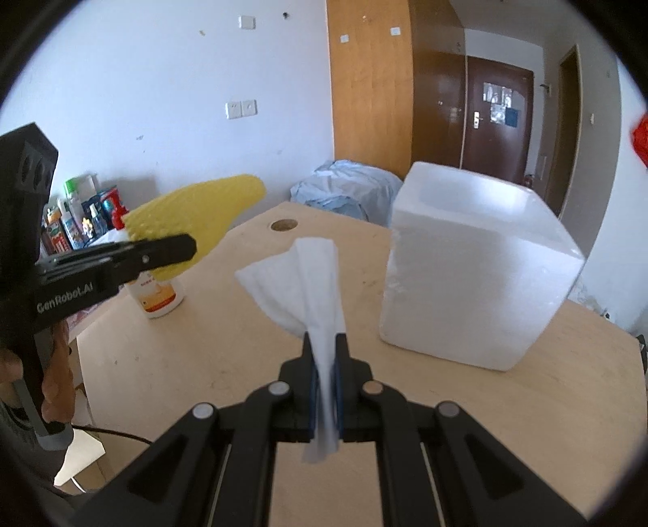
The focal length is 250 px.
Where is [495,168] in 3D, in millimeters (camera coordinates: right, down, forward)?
(2478, -1565, 2731)

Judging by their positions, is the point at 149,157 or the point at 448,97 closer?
the point at 149,157

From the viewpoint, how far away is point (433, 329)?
0.721 ft

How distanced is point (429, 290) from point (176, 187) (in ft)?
3.582

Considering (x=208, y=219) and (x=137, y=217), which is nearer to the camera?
(x=137, y=217)

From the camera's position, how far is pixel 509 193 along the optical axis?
23.7 cm

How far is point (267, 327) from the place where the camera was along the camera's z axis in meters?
0.291

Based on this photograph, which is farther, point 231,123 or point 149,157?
point 231,123

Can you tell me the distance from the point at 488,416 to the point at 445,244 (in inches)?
7.00

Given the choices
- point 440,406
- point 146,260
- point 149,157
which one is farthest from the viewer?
point 149,157

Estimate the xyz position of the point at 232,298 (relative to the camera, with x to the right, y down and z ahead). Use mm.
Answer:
(-131, 33, 334)

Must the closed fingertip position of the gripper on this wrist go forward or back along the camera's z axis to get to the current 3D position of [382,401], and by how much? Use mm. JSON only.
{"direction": "back", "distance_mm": 58}

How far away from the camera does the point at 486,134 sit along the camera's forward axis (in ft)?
8.355

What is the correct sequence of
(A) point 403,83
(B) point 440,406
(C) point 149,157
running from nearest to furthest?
(B) point 440,406, (C) point 149,157, (A) point 403,83

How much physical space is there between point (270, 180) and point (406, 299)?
4.244 ft

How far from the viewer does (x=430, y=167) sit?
268 mm

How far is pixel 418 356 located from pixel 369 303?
0.097 metres

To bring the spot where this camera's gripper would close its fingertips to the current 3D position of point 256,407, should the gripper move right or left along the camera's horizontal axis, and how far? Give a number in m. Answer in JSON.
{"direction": "left", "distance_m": 0.022}

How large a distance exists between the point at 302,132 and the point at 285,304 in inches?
59.40

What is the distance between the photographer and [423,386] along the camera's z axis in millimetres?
216

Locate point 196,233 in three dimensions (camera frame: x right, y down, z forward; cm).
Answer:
(-8.9, -2.9, 15.4)

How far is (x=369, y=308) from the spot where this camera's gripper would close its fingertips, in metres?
0.186

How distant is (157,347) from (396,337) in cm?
29.7

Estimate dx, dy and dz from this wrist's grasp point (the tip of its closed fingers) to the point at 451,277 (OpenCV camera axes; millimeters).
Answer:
(99, -35, 49)

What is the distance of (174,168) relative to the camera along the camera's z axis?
2.792 feet

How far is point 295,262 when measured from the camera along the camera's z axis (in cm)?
13.8

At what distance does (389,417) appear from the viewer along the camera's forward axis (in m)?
0.063
